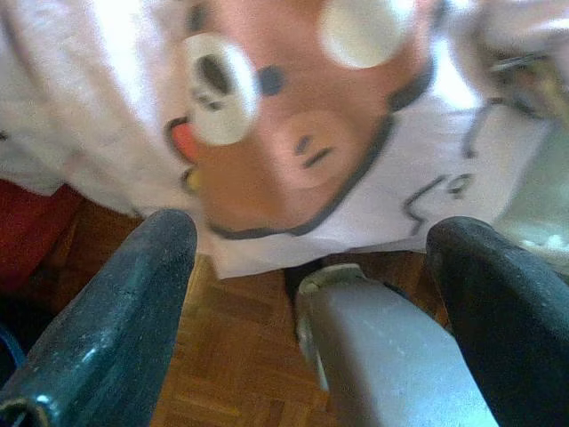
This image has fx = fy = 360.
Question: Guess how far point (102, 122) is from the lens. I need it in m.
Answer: about 0.229 meters

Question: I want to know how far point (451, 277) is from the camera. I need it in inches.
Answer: about 3.5 inches

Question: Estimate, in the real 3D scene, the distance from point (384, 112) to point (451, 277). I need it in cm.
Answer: about 11.0 centimeters

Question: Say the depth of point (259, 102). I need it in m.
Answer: about 0.187 meters

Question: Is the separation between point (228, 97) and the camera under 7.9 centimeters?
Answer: no

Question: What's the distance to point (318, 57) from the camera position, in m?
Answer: about 0.171 meters

